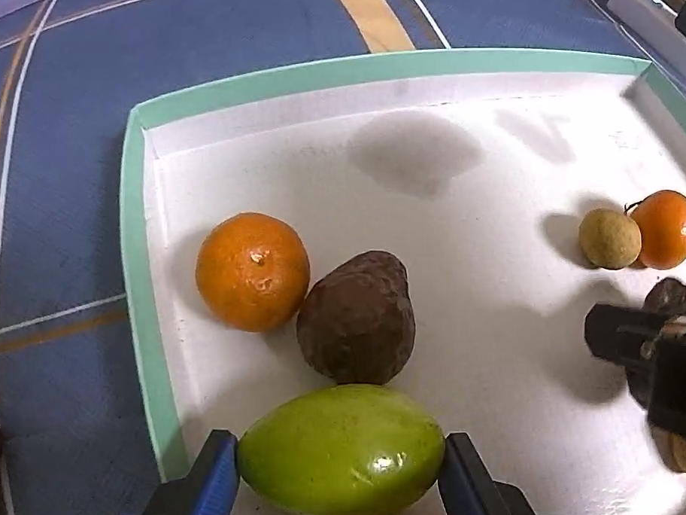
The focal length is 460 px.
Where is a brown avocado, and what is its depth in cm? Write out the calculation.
Position in the image: (358, 327)
Opposite edges: (296, 318), (414, 318)
Size in pixels = 414 - 296 = 118 px
Real size: about 3.3 cm
Distance = focal length * real size / size in pixels = 460 * 3.3 / 118 = 12.9 cm
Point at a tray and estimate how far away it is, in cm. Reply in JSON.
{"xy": [135, 211], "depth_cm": 13.9}
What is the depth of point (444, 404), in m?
0.145
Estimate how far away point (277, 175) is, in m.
0.176
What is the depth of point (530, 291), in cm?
16.3
